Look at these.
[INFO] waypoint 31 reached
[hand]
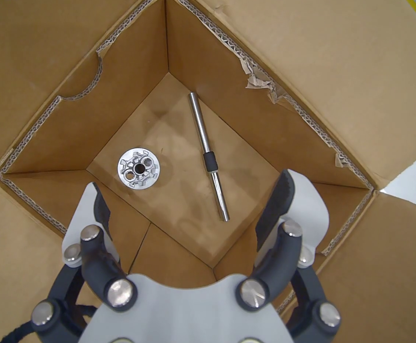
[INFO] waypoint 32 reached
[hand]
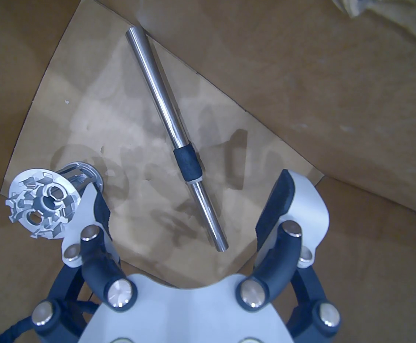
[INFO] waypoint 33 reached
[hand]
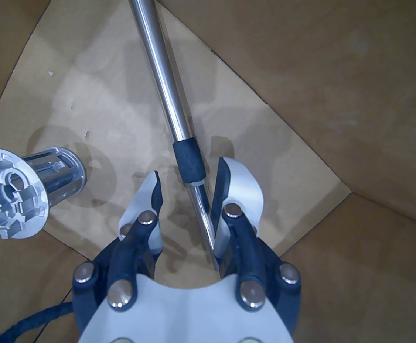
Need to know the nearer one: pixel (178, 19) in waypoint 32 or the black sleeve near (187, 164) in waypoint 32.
Pixel (178, 19) in waypoint 32 is the nearer one.
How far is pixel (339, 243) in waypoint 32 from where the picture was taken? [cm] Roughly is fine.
Somewhere near 16 cm.
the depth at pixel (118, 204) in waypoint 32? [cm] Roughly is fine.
The camera is 18 cm from pixel (118, 204) in waypoint 32.
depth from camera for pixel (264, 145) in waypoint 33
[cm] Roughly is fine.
I'd estimate 15 cm.
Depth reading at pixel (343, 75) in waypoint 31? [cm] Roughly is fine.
It's about 16 cm away.
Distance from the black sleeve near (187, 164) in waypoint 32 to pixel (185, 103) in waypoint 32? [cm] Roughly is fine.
Straight line: 6 cm.
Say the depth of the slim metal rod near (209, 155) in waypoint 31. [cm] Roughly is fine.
30 cm.
